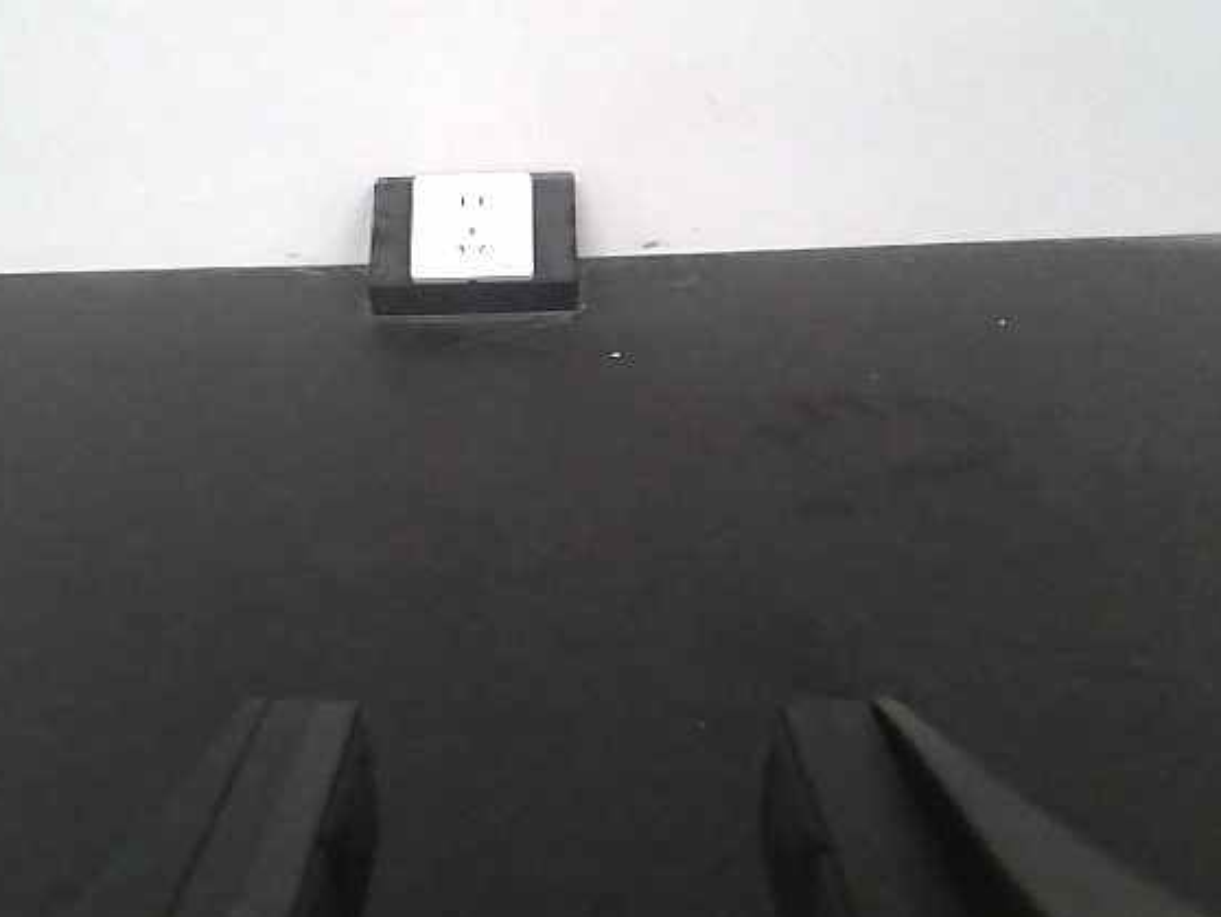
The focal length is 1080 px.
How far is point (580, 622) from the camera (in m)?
0.50
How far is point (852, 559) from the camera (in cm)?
53.2
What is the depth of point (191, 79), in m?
0.75
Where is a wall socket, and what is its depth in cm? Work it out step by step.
Location: (469, 219)
Endpoints: (412, 227), (532, 227)
Size in the image = 532 - 412 = 120 px
True size ≈ 8.4 cm
Distance = focal length × true size / size in the image = 1080 × 8.4 / 120 = 75.6 cm
